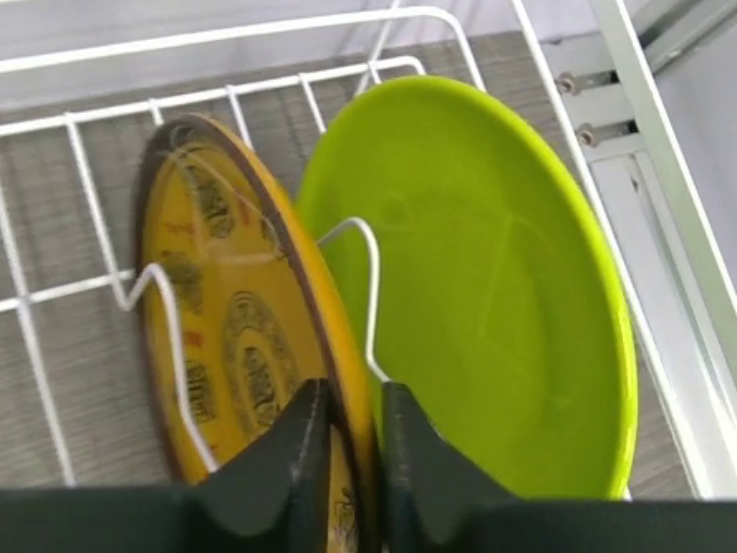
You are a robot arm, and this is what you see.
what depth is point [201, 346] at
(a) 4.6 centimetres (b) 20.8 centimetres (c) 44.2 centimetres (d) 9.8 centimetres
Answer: b
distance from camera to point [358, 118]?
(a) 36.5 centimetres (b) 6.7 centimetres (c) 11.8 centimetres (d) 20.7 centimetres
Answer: d
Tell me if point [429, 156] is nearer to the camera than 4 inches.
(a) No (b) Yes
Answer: a
